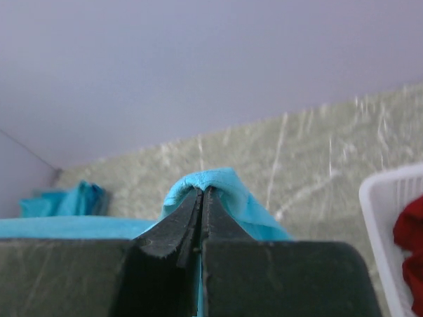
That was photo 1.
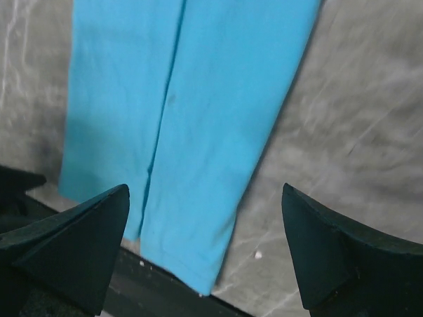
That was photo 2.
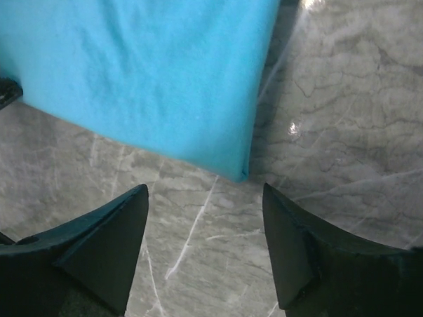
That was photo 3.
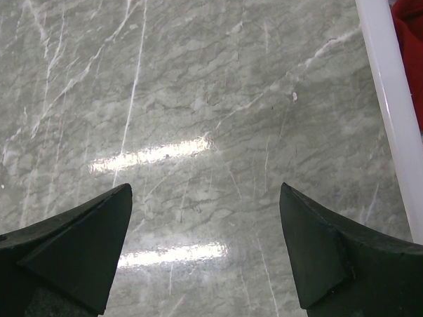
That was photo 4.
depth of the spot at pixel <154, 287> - 0.266 m.
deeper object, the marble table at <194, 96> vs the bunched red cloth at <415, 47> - The marble table.
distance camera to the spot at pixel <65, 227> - 0.088 m.
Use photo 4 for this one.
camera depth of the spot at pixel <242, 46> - 0.251 m.
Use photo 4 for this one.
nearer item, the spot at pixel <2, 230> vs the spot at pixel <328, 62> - The spot at pixel <328, 62>.
